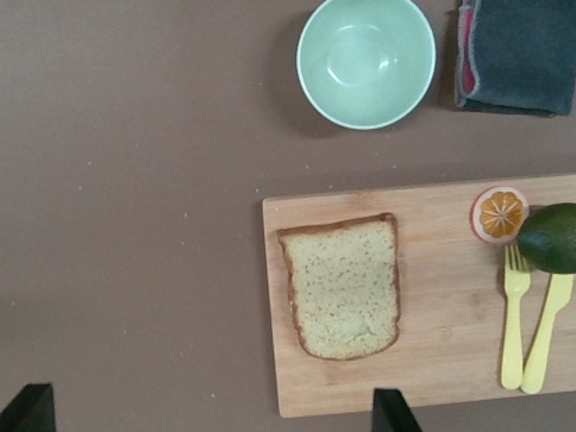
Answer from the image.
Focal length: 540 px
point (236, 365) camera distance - 22.8in
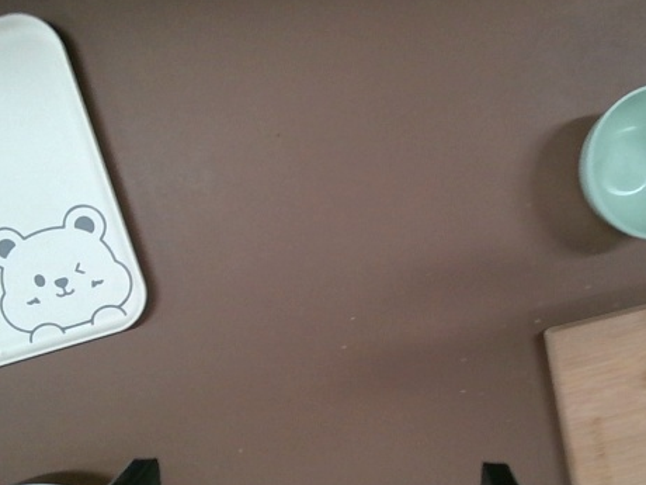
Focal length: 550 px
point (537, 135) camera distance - 18.4in
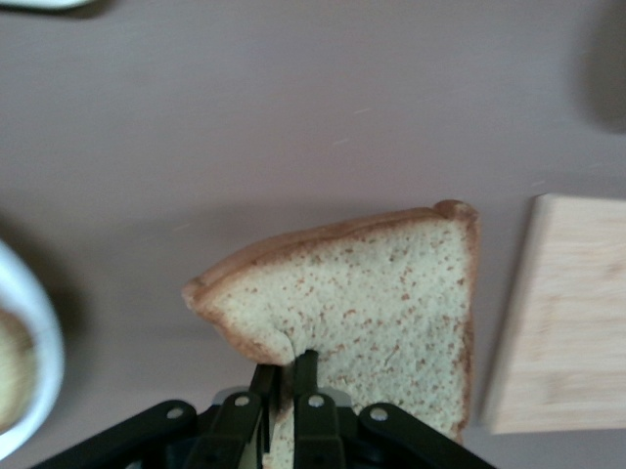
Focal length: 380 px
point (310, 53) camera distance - 10.4in
